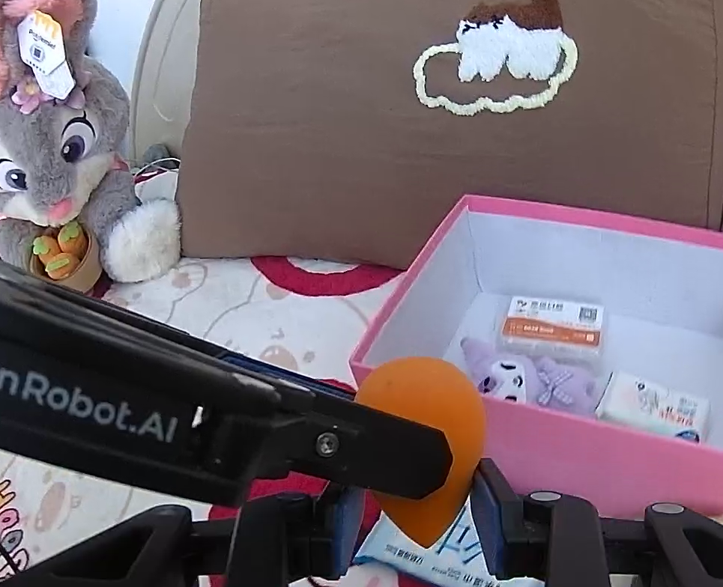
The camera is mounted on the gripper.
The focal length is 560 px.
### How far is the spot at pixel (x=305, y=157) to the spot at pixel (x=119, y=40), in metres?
0.959 m.

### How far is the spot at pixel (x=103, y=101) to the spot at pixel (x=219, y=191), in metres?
0.181 m.

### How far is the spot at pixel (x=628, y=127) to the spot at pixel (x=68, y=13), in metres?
0.504 m.

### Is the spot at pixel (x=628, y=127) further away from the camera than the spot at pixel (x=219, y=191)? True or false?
False.

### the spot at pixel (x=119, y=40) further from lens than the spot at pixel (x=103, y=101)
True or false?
True.

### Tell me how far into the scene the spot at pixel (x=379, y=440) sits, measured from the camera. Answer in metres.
0.116 m.

